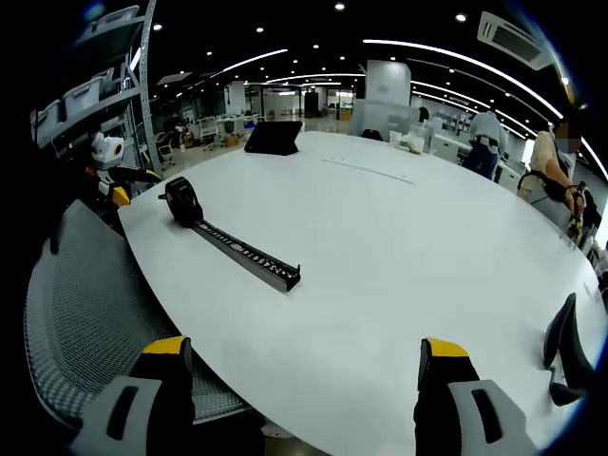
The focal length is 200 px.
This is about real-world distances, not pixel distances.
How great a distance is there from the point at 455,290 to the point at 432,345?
18.5 centimetres

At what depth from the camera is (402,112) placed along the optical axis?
0.923 meters

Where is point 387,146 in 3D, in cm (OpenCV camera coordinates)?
(38.2, -44.5, 82.2)

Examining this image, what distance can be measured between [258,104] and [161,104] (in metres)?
2.850

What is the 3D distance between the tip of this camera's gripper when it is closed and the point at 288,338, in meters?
0.065

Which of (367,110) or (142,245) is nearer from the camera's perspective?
(142,245)

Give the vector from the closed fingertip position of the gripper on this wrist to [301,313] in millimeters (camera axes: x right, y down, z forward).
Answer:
(-9, 13, 75)

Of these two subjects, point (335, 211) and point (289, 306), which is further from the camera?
point (335, 211)

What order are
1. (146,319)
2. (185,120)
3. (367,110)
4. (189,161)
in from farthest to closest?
(185,120) → (189,161) → (367,110) → (146,319)

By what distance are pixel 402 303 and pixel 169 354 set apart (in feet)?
0.733

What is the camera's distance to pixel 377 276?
23.7 cm

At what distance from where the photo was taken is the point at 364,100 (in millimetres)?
1041

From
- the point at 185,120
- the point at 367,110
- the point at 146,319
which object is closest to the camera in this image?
the point at 146,319

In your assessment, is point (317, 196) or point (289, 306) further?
point (317, 196)

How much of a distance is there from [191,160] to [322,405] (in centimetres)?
379.5

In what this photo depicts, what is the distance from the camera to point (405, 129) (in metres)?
0.959

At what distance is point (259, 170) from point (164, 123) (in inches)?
223.00

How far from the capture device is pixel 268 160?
0.596 m

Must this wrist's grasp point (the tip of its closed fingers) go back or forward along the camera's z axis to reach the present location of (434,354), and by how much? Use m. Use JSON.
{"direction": "back", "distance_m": 0.051}

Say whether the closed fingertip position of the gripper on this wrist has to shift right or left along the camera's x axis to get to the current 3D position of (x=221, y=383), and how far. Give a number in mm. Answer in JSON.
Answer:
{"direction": "left", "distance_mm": 80}

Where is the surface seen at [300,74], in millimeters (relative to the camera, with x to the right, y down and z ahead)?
(-154, -4702, 4253)

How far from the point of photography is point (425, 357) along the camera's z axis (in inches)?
3.17

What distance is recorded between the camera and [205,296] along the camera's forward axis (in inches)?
8.31

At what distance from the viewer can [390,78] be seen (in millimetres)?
3110

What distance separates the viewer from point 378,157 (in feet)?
2.137

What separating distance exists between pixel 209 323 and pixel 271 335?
0.228 ft

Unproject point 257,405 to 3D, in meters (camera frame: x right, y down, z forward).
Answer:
(-0.040, 0.137, 0.124)
